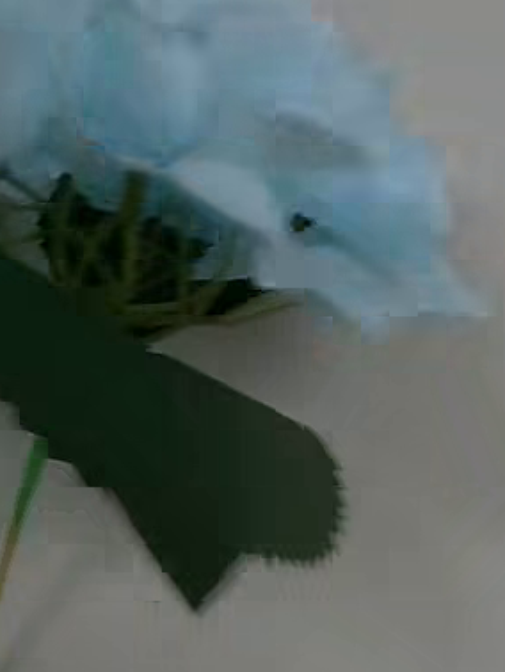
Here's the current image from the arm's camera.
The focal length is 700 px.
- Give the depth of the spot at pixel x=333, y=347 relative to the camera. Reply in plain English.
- I'd estimate 0.203 metres.
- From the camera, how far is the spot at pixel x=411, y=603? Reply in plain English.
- 0.197 metres from the camera.
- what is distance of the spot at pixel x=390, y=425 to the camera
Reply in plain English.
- 0.200 metres.
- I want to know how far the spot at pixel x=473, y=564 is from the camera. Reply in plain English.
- Looks like 0.194 metres.
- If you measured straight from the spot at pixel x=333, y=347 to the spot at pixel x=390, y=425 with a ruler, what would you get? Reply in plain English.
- ~0.028 metres
